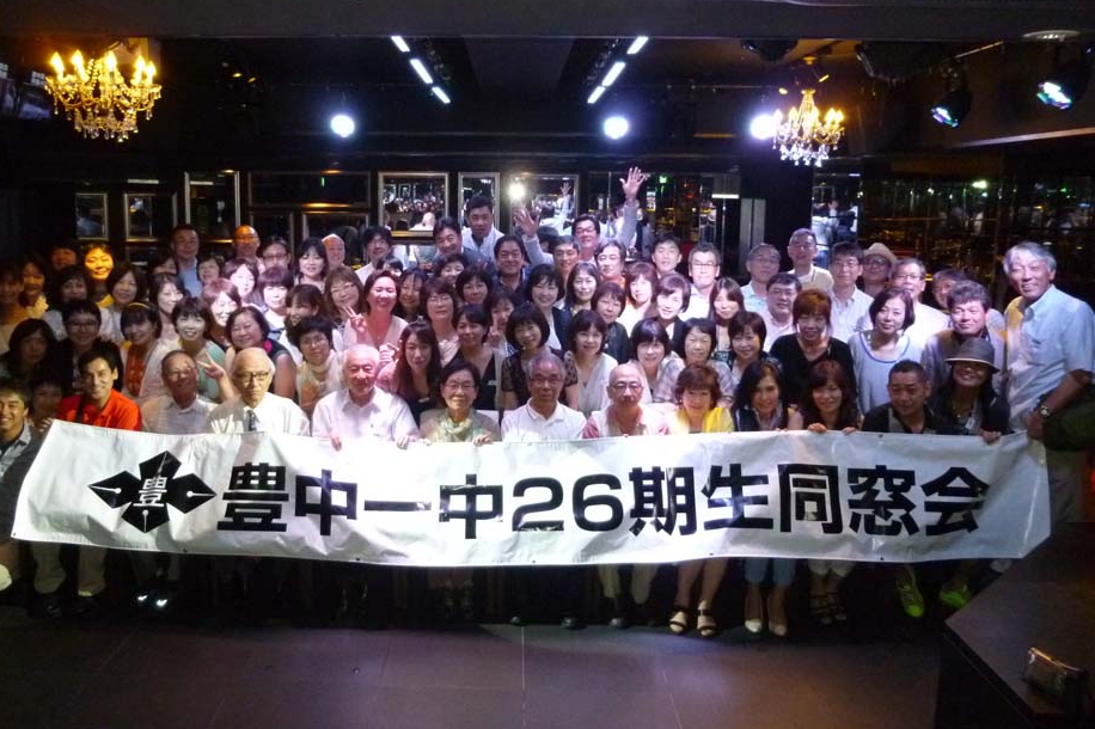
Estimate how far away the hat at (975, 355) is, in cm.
423.1
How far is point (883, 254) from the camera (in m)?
5.84
